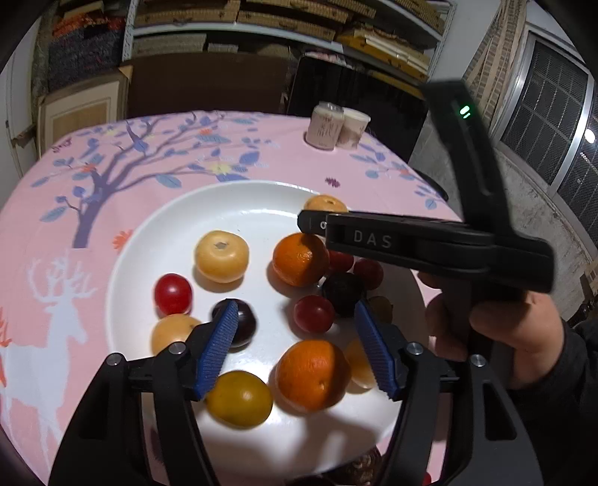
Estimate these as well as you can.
Prompt: distance camera the spot at (129, 225)
[1] 198 millimetres [2] 420 millimetres
Response: [1] 198 millimetres

Prompt: camera to the spot at (438, 309) distance pls
[1] 238 millimetres [2] 118 millimetres
Response: [2] 118 millimetres

Prompt: distance from camera to the spot at (246, 428)?
[1] 111 millimetres [2] 55 millimetres
Response: [1] 111 millimetres

Prompt: How far away from the viewer does the spot at (410, 112) sit?
[1] 5890 millimetres [2] 1242 millimetres [3] 12828 millimetres [4] 2704 millimetres
Response: [2] 1242 millimetres

Prompt: Please estimate how far the spot at (246, 428) lies from the spot at (410, 112).
[1] 1740 millimetres [2] 2749 millimetres
Response: [1] 1740 millimetres

Prompt: does the spot at (388, 423) sit further than 300 millimetres away from the lens
[1] No [2] Yes
Response: [1] No

